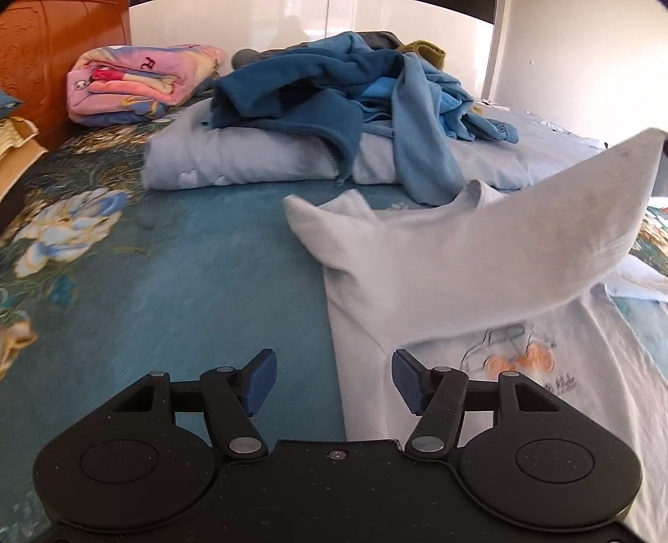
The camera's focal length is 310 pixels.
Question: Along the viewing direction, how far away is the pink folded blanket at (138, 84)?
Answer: 580 millimetres

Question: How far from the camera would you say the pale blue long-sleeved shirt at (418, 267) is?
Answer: 243 millimetres

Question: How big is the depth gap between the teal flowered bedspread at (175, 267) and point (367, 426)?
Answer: 92 millimetres

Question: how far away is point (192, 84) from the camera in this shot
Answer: 683 millimetres

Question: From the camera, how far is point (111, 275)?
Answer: 223 millimetres

